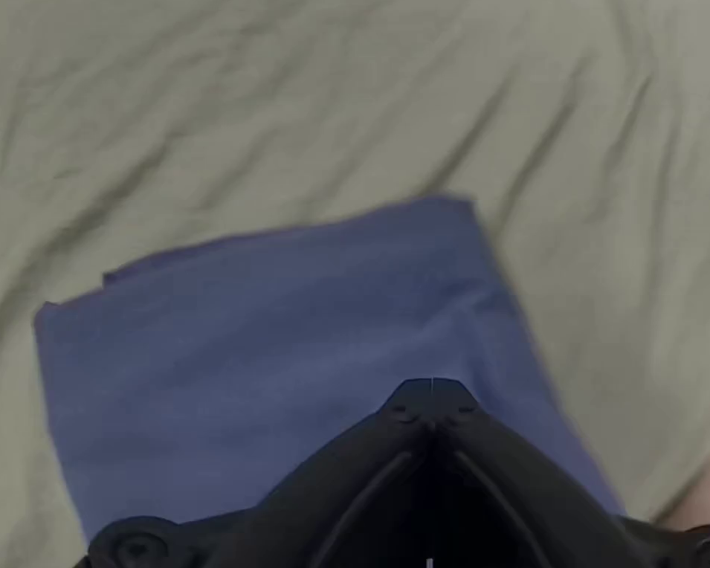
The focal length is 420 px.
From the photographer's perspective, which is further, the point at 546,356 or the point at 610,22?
the point at 610,22

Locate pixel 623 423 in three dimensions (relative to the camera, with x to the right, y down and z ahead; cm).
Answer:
(14.2, 8.5, 19.7)

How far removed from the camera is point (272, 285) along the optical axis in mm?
167

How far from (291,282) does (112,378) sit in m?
0.089

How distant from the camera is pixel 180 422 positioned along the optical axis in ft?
0.509

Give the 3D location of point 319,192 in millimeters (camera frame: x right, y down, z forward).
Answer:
(-20, -48, 221)

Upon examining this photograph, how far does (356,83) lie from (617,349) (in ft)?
0.734

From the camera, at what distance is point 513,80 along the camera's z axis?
0.250m

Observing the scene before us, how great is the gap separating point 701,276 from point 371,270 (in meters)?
0.232

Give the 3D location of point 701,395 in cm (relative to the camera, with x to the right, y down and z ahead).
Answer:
(21.0, 8.3, 20.2)

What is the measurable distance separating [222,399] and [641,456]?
0.714 feet

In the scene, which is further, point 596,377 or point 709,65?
point 709,65

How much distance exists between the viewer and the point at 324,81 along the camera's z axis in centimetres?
24.0

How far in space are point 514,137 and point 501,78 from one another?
50 mm

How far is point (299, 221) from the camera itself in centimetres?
21.6

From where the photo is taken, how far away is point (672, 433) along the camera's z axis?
19.6 centimetres

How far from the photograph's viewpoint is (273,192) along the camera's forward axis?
0.220m

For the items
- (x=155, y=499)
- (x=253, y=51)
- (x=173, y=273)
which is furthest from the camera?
(x=253, y=51)

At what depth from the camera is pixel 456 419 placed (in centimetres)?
9.0

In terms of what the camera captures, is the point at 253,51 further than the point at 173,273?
Yes

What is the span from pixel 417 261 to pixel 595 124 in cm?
18.6

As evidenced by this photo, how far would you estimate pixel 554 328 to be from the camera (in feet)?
0.685

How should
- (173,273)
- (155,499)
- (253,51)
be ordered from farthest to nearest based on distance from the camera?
(253,51) → (173,273) → (155,499)
